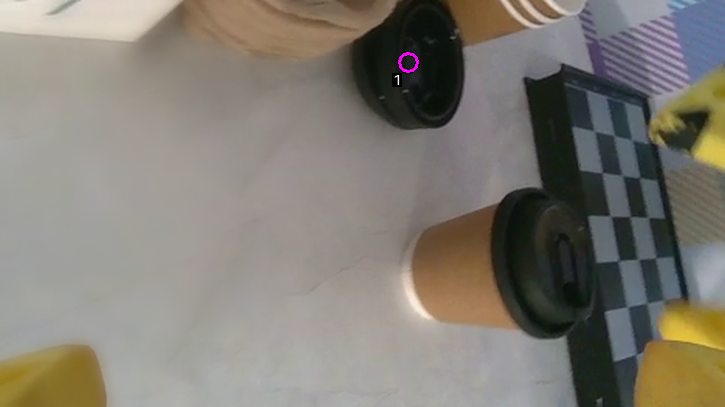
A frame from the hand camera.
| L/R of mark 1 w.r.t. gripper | right |
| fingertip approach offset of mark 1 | 335 millimetres |
